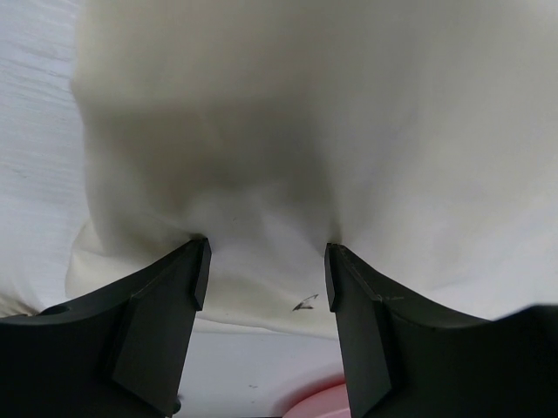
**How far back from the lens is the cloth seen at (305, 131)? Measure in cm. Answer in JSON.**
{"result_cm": 11.7}

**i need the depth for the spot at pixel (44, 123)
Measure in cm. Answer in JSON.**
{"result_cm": 10.3}

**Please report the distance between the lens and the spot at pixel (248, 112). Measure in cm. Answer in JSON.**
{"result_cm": 11.0}

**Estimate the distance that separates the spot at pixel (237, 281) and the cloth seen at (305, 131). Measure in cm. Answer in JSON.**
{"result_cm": 8.8}

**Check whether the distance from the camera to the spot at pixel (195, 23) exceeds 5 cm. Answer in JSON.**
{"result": true}

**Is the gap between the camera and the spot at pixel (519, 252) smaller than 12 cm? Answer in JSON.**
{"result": false}

